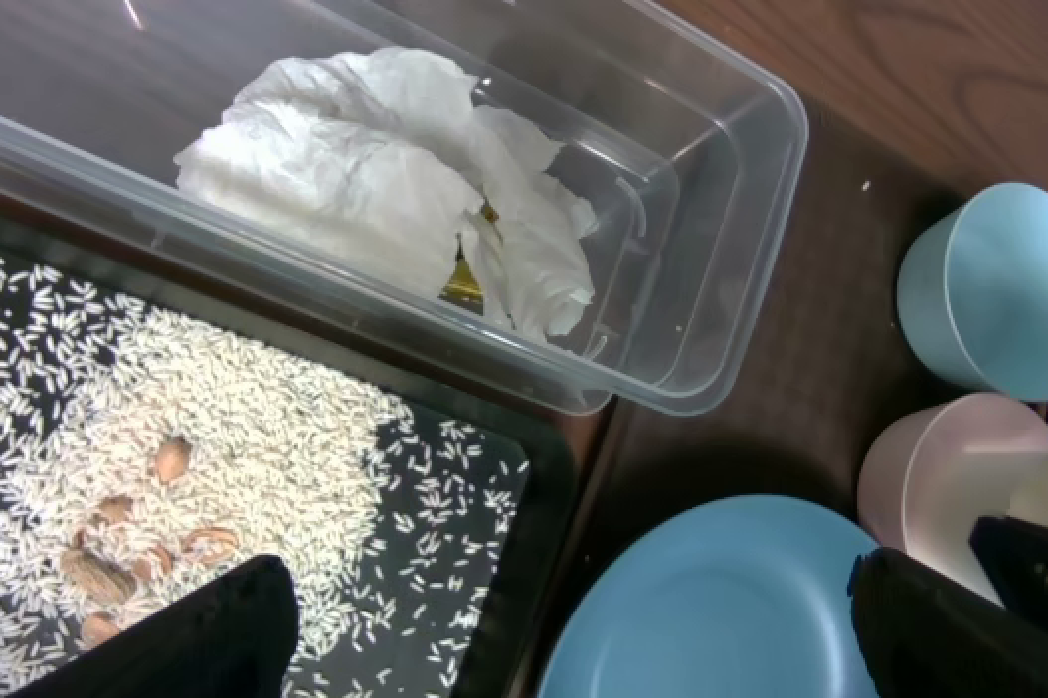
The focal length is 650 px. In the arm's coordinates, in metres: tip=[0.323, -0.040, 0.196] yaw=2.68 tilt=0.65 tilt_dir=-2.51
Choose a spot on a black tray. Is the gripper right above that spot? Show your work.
Black tray: pixel (510, 609)
Where the gripper would land: (415, 480)
Offset right in the picture ~ 0.043 m
Offset up in the picture ~ -0.058 m
Picture right, in the arm's axes = (cos(yaw), sin(yaw)) = (cos(2.68), sin(2.68)) = (-0.895, 0.445)
Picture up, in the arm's axes = (-sin(yaw), cos(yaw)) = (-0.445, -0.895)
Move = offset right * picture right + offset up * picture up = 0.043 * (-0.895, 0.445) + (-0.058) * (-0.445, -0.895) = (-0.013, 0.071) m
Target = tip + move = (0.323, -0.040) + (-0.013, 0.071) = (0.310, 0.031) m
Length of the move = sqrt((-0.013)**2 + 0.071**2) = 0.072 m
Lined up (within 0.02 m)? 0.072 >= 0.02, so no
